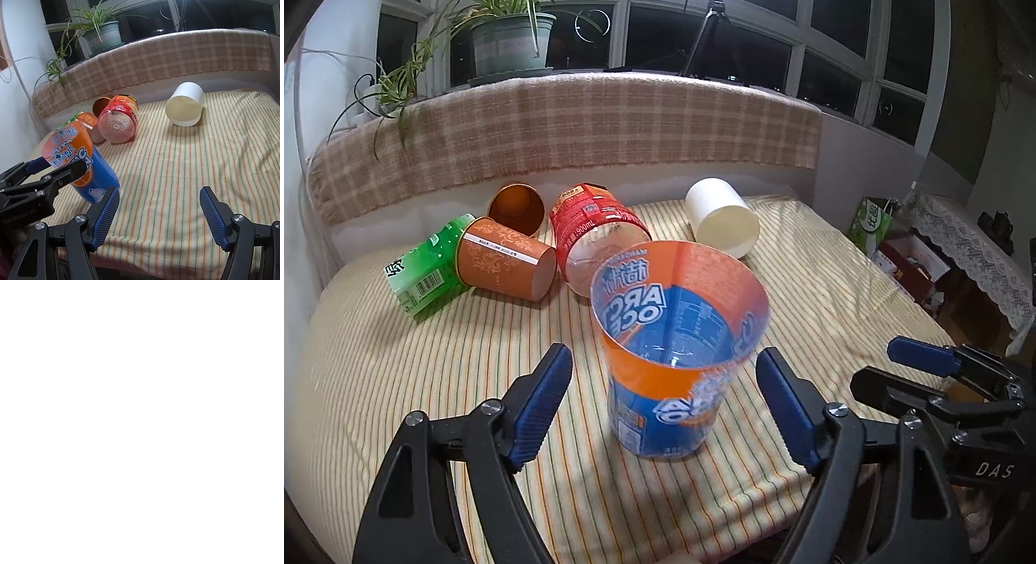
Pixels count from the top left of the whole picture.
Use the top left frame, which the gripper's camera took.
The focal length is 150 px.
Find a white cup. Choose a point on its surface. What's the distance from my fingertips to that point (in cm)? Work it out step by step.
Where the fingertips would meet: pixel (161, 191), depth ≈ 12.9 cm
White cup: pixel (184, 108), depth ≈ 27.7 cm
Forward = object depth - fingertip depth = 27.7 - 12.9 = 14.8 cm
Right of the fingertips ≈ 4.6 cm
Down from the fingertips ≈ -11.7 cm
Total distance = √(forward² + right² + down²) = √(14.8² + 4.6² + (-11.7)²) = 19.4 cm
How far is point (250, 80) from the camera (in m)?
0.37
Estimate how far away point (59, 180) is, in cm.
10.7
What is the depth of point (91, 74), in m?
0.40
